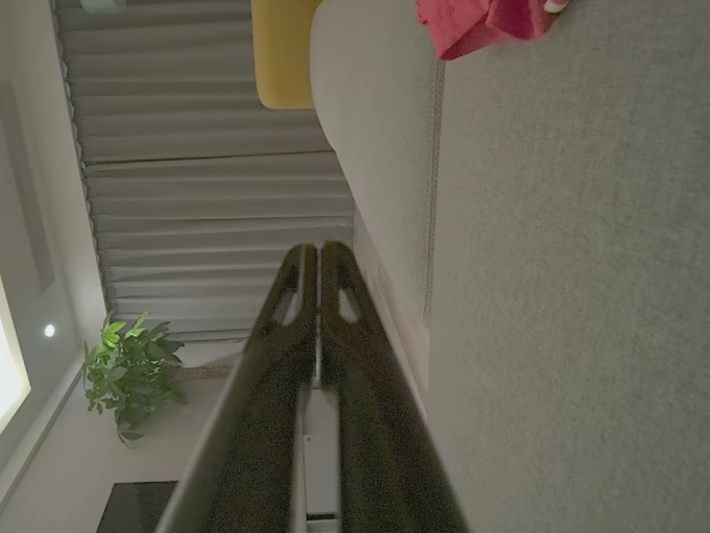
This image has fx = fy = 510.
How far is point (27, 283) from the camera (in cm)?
356.7
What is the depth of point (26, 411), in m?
3.423
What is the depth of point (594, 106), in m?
0.185
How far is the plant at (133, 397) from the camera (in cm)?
332.9
